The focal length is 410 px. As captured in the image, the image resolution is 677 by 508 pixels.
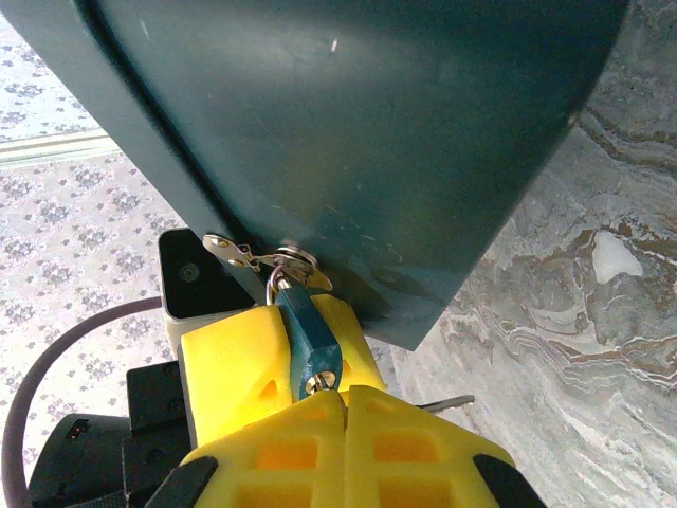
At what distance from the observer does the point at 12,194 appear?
0.754 m

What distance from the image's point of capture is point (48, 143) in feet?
2.455

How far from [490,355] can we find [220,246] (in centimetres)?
20.3

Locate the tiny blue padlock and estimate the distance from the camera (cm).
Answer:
(309, 337), 9.6 cm

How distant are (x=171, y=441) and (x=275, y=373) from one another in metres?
0.076

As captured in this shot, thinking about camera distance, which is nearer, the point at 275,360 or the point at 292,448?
the point at 292,448

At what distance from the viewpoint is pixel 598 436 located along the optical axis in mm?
162

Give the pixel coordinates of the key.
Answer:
[444, 402]

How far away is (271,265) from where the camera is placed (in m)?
0.116

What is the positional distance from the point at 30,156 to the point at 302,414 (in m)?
0.904

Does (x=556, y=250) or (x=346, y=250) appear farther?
(x=556, y=250)

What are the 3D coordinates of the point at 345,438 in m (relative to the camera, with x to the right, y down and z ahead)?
(0.001, 0.031, 0.069)

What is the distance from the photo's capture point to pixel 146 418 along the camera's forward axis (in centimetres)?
14.9

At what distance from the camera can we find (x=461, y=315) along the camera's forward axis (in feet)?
0.973

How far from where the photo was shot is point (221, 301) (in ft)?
0.602

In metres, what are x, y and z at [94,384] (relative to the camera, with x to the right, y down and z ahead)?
(-0.413, 0.219, 0.689)

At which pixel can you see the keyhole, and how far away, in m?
[325,379], 0.098 m

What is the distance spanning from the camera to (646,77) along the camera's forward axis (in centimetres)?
11.3

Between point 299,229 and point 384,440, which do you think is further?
point 299,229

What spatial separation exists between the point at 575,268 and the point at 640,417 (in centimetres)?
5.5

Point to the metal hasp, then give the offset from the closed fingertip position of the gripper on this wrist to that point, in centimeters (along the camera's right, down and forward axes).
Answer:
[277, 260], offset (-1.8, -3.4, 1.9)
